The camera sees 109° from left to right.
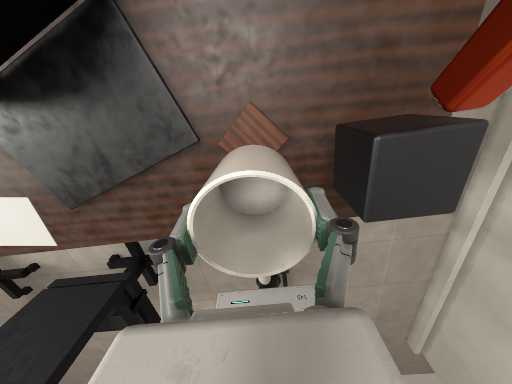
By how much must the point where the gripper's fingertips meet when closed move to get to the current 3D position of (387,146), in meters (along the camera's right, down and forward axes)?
(0.197, -0.084, 0.115)

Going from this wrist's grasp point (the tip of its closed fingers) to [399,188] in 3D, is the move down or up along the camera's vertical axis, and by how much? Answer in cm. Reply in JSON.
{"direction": "up", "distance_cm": 2.2}

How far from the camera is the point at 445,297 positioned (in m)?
1.781

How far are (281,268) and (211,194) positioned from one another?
89 millimetres

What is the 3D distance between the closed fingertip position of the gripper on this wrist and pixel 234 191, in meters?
0.056

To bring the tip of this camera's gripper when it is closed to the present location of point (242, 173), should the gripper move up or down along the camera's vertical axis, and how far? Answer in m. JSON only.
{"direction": "up", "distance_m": 0.027}

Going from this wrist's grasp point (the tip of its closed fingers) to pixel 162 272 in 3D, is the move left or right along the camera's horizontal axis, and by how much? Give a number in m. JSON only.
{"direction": "left", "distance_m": 0.050}

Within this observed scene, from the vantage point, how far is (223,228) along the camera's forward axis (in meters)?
0.176

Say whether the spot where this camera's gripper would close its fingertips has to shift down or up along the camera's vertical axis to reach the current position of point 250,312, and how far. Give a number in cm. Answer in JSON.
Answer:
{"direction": "down", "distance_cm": 2.3}

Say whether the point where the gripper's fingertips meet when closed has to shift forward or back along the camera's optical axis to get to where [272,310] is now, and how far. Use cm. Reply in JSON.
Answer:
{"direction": "back", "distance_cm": 9.8}

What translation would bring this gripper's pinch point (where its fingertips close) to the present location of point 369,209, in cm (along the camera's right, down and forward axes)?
(20.1, 1.4, 16.3)

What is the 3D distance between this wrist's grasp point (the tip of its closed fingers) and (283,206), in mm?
55

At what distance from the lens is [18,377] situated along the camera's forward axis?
736 millimetres

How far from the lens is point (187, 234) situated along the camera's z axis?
12.5 centimetres

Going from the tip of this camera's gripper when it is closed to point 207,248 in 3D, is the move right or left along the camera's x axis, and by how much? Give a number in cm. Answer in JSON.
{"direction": "left", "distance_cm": 3.6}

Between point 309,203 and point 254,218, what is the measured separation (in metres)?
0.105

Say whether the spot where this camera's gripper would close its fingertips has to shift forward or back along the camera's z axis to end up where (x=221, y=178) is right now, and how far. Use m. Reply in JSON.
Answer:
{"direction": "back", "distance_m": 0.048}

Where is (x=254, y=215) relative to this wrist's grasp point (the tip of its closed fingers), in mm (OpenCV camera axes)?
(0, 12, 60)

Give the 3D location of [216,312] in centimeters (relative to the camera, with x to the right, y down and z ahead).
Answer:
(-1.3, 4.1, 6.2)

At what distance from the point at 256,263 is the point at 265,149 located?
10.1 cm
